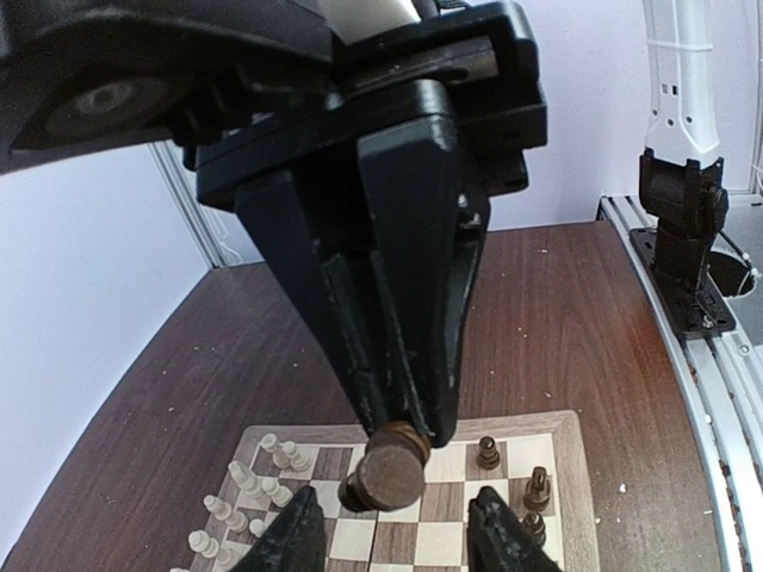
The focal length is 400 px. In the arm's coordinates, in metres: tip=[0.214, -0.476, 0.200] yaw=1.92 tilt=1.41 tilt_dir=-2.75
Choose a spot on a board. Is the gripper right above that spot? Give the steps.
Board: pixel (420, 536)
Going straight down, the gripper lands at: (397, 505)
Offset right in the image ~ -0.029 m (measured parallel to the ground, though from here the point appears right of the landing spot)
Offset up in the image ~ 0.056 m (measured parallel to the ground, though from here the point appears below the landing spot)
Image right, in the arm's axes = (cos(yaw), sin(yaw)) = (cos(1.92), sin(1.92)) = (-0.342, 0.940)
Image up, in the arm's axes = (-sin(yaw), cos(yaw)) = (-0.940, -0.342)
Move = offset right * image right + offset up * image up = -0.029 * (-0.342, 0.940) + 0.056 * (-0.940, -0.342) = (-0.043, -0.046) m
Target = tip + move = (0.214, -0.476) + (-0.043, -0.046) = (0.171, -0.522) m
Length of the move = sqrt((-0.043)**2 + (-0.046)**2) = 0.063 m
Lined up (within 0.02 m)? 0.063 >= 0.02, so no
